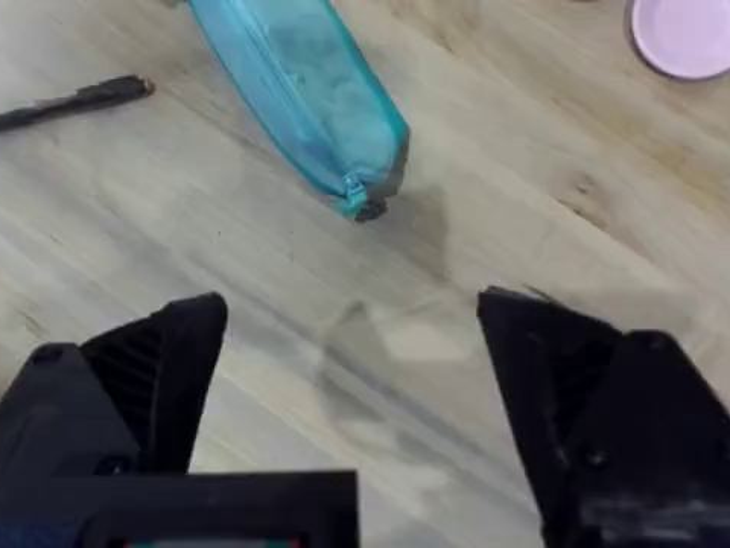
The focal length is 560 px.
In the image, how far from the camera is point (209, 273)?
406 mm

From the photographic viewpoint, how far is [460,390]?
0.393m

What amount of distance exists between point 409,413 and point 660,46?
29.9cm

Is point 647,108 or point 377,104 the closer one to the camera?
point 377,104

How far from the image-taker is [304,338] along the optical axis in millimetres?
401

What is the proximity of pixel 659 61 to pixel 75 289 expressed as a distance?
17.39 inches

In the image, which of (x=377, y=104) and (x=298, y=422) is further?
(x=298, y=422)

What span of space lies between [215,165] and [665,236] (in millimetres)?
317

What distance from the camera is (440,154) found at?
0.390m

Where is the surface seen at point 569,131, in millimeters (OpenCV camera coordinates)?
(139, -97, 382)

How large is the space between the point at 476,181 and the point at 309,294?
142 mm

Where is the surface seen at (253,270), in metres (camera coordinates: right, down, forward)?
(-0.081, -0.003, 0.403)

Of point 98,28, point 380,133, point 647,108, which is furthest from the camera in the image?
point 98,28

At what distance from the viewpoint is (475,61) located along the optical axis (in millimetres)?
386

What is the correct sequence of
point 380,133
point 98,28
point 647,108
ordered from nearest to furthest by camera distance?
point 380,133 < point 647,108 < point 98,28

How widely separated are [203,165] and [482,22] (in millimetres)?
223

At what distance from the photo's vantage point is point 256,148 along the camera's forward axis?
401 mm

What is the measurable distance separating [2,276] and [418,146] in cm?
33.0

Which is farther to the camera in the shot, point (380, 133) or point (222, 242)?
point (222, 242)

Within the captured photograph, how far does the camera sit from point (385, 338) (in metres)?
0.396

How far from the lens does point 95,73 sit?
0.409m

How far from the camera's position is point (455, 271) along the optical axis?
1.284 ft

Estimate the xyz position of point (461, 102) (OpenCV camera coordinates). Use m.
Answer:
(0.067, -0.119, 0.388)
